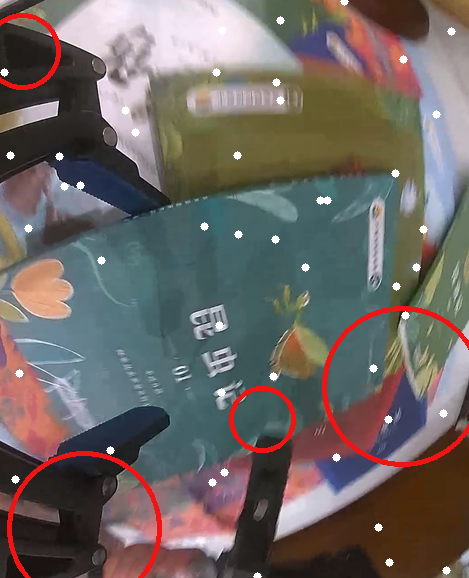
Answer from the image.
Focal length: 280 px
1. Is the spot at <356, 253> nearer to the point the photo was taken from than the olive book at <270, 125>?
no
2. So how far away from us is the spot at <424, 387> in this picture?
0.253 meters
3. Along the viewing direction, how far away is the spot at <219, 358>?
0.141 meters
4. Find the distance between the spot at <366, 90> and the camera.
0.122 meters
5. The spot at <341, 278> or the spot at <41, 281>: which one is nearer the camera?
the spot at <41, 281>
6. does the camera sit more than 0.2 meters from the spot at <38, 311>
no
